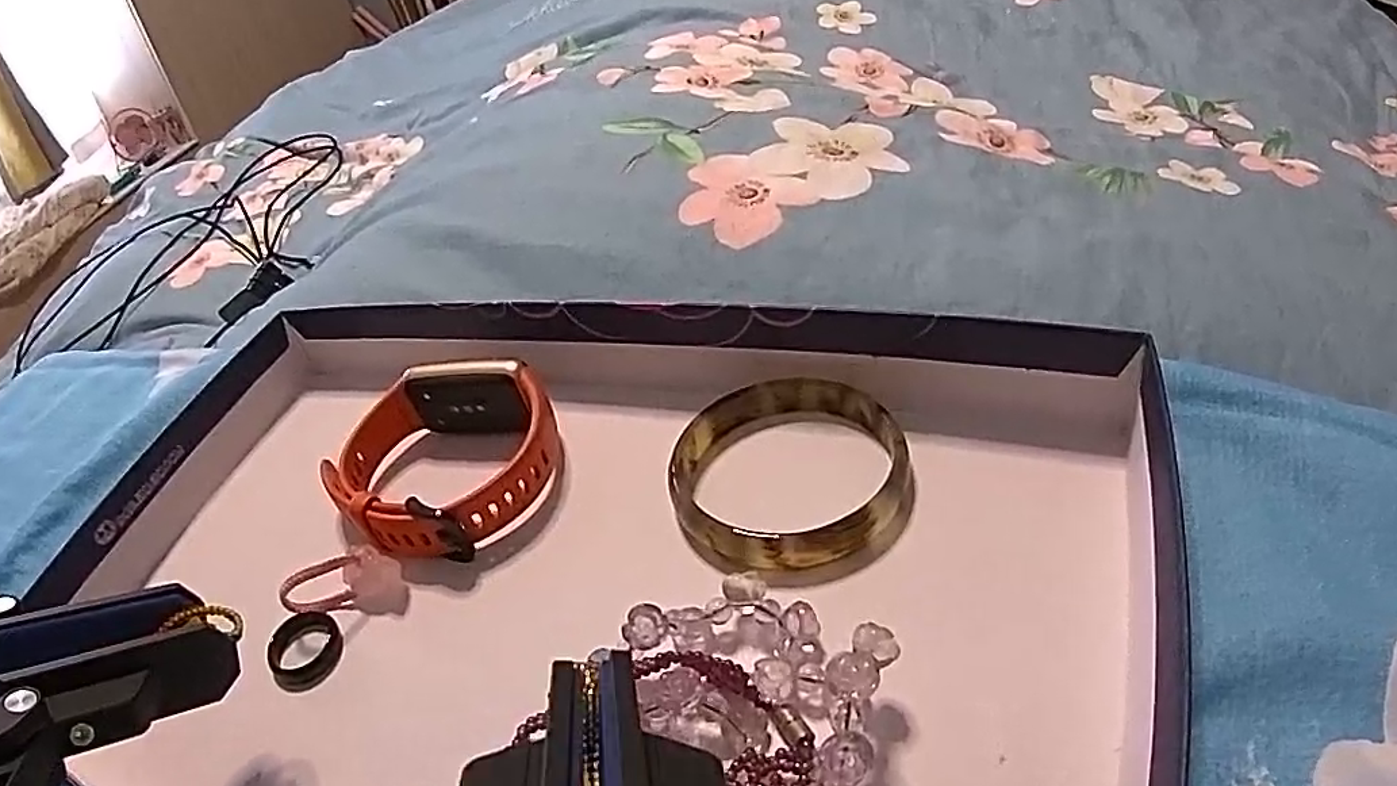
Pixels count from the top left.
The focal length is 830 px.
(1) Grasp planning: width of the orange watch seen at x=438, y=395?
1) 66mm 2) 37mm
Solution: 1)
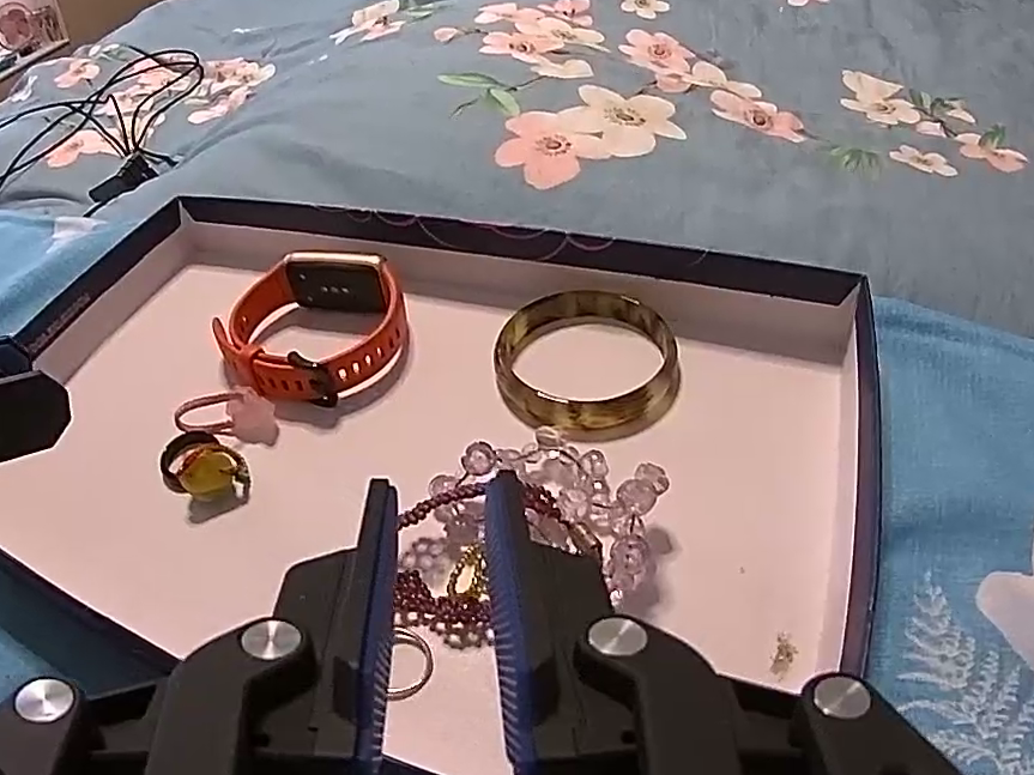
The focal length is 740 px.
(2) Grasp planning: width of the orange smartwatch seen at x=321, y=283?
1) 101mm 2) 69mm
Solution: 2)
